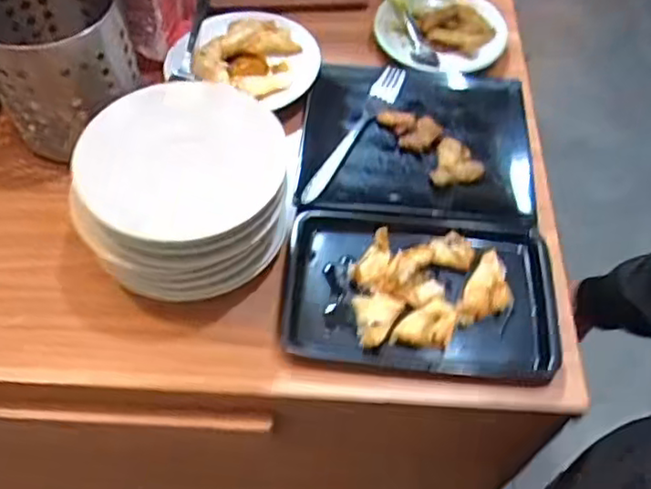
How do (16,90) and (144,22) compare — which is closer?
(16,90)

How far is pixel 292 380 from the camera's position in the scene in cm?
48.0

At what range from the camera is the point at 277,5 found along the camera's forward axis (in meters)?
0.73

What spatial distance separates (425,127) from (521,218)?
0.13 meters

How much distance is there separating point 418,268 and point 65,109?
31.2 centimetres

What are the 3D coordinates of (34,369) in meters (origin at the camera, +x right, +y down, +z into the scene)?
(-0.213, 0.091, 0.478)

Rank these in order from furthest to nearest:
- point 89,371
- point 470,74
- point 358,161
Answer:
point 470,74 → point 358,161 → point 89,371

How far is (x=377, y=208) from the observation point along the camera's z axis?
545 mm

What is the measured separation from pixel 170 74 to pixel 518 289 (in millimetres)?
372

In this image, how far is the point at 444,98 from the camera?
0.62m

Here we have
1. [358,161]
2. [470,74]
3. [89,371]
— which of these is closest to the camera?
[89,371]

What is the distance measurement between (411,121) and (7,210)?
1.187ft

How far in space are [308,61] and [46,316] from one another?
335mm

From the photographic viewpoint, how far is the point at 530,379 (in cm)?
48.1

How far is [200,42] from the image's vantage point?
671mm

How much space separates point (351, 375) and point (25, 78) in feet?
1.11

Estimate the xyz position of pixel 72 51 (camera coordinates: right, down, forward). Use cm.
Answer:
(-19.3, -14.7, 49.9)

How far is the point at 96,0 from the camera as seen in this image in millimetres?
571

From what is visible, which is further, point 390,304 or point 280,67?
point 280,67

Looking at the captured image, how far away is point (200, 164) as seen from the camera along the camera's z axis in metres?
0.47

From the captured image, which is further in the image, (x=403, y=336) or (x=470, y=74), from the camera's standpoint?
(x=470, y=74)

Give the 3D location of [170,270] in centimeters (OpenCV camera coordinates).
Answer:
(-11.1, 1.9, 46.9)

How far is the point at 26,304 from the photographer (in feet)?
1.67
